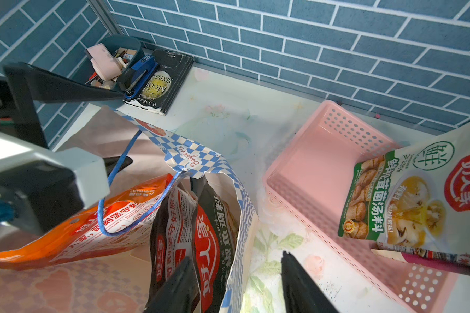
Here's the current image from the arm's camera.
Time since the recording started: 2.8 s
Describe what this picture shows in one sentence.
A gripper's camera looks down on a table by a blue brick-patterned wall, with an open bag holding colourful packets on the left and a pink basket with a food packet over it on the right.
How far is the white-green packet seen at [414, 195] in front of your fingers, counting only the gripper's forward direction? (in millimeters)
162mm.
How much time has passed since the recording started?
2.8 seconds
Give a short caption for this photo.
Food packets, bag and pink basket
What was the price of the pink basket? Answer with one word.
Unknown
